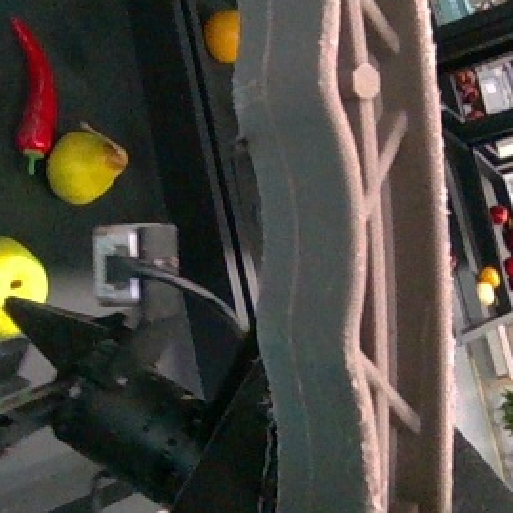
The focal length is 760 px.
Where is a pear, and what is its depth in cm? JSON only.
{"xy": [86, 163], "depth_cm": 71.6}
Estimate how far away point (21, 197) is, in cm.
70.4
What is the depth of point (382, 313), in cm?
6.9
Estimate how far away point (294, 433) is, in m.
0.066
